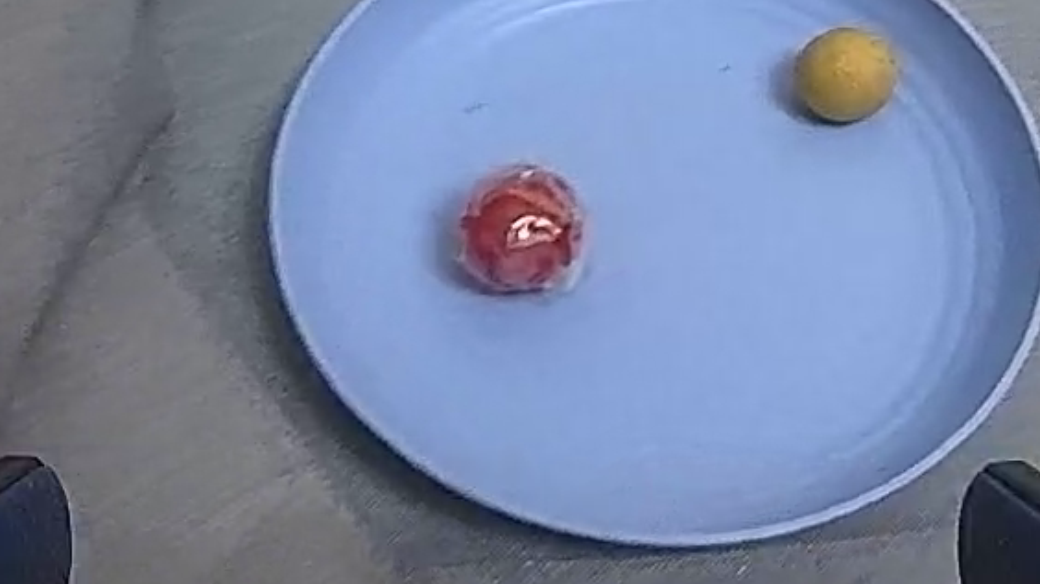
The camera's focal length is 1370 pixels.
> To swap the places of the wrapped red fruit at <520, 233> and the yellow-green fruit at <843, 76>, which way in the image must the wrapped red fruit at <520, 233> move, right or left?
right
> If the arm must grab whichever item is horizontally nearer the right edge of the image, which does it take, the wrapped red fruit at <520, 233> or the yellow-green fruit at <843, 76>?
the yellow-green fruit
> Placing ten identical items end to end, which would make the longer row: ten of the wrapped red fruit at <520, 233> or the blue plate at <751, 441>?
the blue plate
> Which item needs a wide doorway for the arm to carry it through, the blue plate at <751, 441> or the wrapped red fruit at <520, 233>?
the blue plate
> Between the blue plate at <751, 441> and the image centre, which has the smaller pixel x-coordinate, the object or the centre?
the centre
